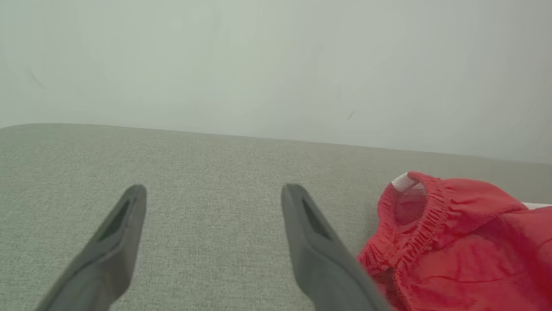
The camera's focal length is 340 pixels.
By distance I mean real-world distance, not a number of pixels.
**What is the distance between pixel (546, 293) and pixel (72, 26), measured point to point?**
26.3 in

**How much distance separates the camera from pixel (492, 278)?**
10.5 in

**Give me the depth of pixel (76, 35).**
21.1 in

**At what distance from the camera does pixel (72, 26) appear?**
20.9 in

**What's farther from the viewpoint: pixel (411, 215) or pixel (409, 100)?**
pixel (409, 100)

**i need the depth for pixel (295, 221)**
3.9 in

